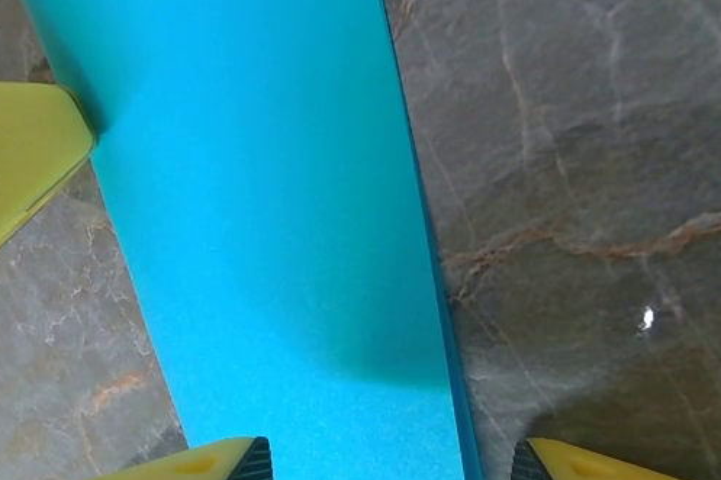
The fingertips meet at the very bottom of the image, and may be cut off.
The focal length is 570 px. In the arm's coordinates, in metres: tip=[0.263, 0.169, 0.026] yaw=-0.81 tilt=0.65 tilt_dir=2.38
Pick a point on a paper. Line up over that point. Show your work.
Paper: at (256, 196)
Spot straight below the gripper: (427, 425)
Error right in the picture ≈ -0.038 m
Error up in the picture ≈ 0.034 m
Picture right, in the arm's axes = (cos(yaw), sin(yaw)) = (cos(-0.81), sin(-0.81)) = (0.689, -0.724)
Picture up, in the arm's axes = (-sin(yaw), cos(yaw)) = (0.724, 0.689)
Move = error right × picture right + error up × picture up = -0.038 × (0.689, -0.724) + 0.034 × (0.724, 0.689) = (-0.002, 0.051) m
Target = tip + move = (0.263, 0.169) + (-0.002, 0.051) = (0.261, 0.220) m
Distance to move = √((-0.002)² + 0.051²) = 0.051 m
Lined up already (within 0.02 m)? 0.051 ≥ 0.02, so no
